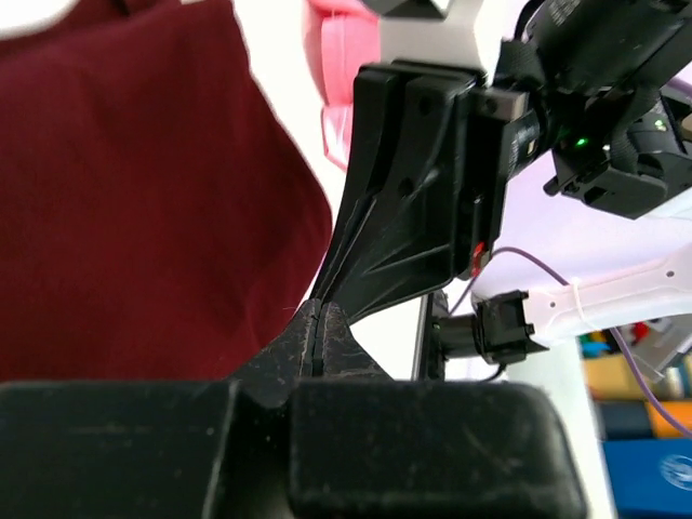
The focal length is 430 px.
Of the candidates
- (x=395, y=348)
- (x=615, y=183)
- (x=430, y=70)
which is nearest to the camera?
(x=430, y=70)

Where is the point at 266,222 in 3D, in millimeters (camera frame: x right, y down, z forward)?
(-45, -26, 268)

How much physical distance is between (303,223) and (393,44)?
0.140m

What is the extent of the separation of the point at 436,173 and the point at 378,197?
0.027 metres

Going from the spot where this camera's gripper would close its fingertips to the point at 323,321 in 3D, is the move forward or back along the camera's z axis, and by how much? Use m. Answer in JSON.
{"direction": "back", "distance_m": 0.029}

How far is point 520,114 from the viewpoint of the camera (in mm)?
169

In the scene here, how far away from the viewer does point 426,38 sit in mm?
175

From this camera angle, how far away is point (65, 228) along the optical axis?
16.1 cm

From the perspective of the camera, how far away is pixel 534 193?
2.435 feet

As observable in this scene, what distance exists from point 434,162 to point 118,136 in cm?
13.6

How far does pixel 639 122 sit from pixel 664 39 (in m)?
0.066

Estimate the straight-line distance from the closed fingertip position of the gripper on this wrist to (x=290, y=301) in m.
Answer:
0.136

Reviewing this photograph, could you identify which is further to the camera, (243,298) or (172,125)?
(243,298)

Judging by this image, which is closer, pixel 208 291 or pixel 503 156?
pixel 503 156

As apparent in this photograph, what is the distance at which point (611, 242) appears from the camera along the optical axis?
735mm

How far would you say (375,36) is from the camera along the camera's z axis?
0.423m

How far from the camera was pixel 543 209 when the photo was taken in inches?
29.69

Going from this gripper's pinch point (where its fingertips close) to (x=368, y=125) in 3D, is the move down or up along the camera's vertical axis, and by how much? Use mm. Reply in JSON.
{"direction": "up", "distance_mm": 78}

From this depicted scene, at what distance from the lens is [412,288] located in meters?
0.216

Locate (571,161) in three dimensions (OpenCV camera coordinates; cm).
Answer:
(14.1, -6.2, 25.5)

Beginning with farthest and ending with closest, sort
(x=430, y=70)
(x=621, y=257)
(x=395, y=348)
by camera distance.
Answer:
1. (x=621, y=257)
2. (x=395, y=348)
3. (x=430, y=70)

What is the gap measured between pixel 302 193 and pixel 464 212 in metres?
0.135

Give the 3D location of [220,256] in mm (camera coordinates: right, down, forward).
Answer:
(-64, -4, 232)

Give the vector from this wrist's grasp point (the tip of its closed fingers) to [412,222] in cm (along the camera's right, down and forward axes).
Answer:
(4.1, -3.6, 5.3)

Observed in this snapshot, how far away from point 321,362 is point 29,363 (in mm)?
115

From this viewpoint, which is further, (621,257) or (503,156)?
(621,257)

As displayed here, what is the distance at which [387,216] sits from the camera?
0.607 ft
